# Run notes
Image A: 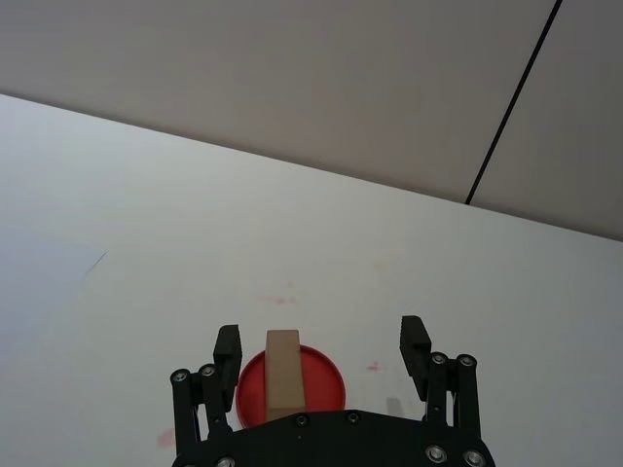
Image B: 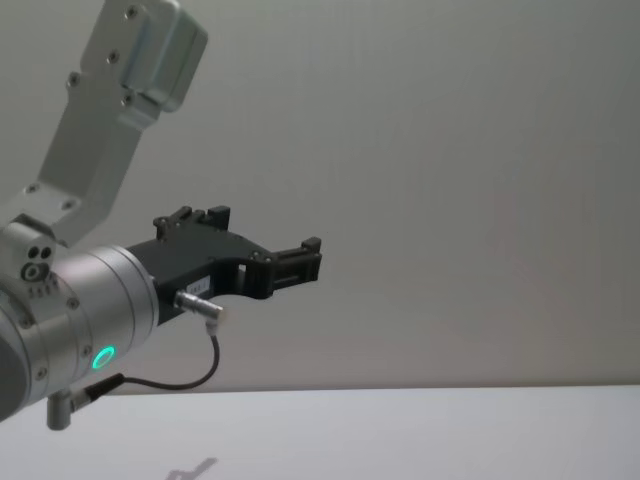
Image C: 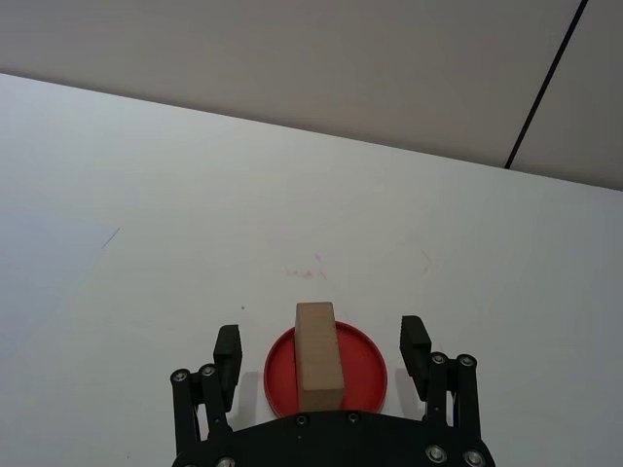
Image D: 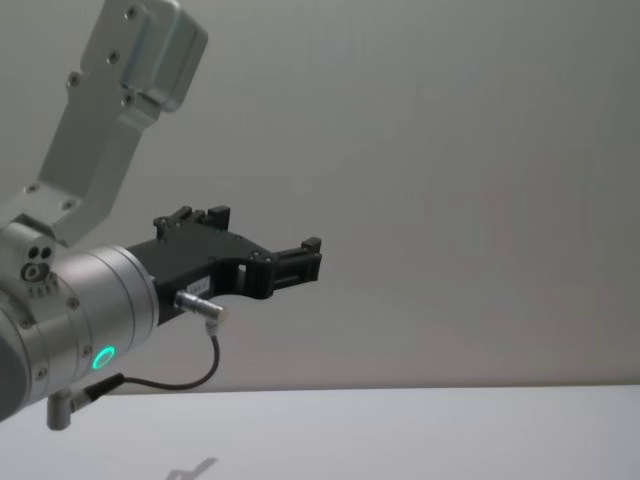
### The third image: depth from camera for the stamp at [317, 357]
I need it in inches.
About 7.0 inches from the camera.

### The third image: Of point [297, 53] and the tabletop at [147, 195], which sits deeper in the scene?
The farther one is point [297, 53].

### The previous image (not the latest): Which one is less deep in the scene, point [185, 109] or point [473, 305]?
Should be point [473, 305].

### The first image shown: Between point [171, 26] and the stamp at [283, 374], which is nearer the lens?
It's the stamp at [283, 374].

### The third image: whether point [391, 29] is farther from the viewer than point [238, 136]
no

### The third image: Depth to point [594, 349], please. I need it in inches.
Close to 9.9 inches.

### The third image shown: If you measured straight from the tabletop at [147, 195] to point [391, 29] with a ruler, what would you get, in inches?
They're about 10.0 inches apart.

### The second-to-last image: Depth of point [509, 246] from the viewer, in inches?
12.1 inches.

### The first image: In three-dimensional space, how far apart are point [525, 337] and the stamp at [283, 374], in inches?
approx 8.4 inches

